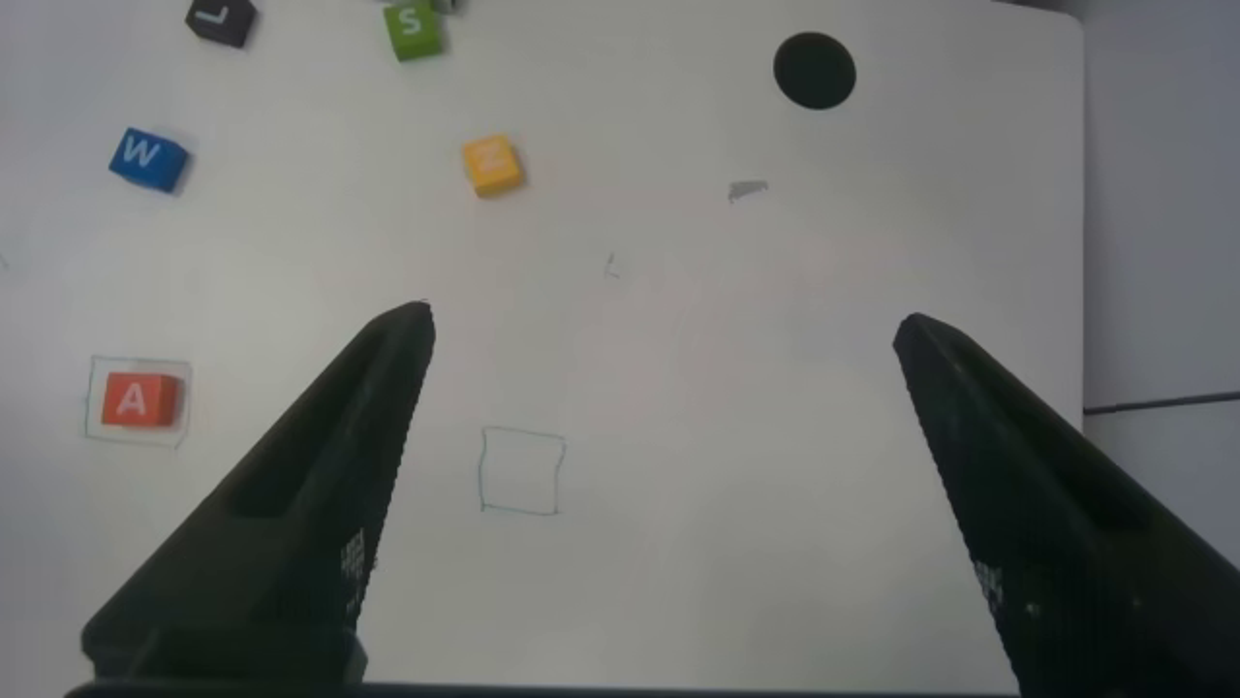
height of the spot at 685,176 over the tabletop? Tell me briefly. It's 0.0 centimetres up.
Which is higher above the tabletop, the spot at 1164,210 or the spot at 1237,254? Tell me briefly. It's the spot at 1237,254.
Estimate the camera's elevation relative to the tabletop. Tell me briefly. It's 38.8 centimetres up.
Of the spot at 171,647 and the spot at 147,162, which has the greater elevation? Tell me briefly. The spot at 171,647 is higher.
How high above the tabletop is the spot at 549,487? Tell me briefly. Its height is 0.0 centimetres.
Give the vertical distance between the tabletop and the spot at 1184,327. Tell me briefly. It's 5.2 centimetres up.
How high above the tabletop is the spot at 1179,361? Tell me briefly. It's 4.8 centimetres up.
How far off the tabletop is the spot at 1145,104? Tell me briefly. It's 4.1 centimetres up.
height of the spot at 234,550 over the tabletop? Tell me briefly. It's 31.2 centimetres up.
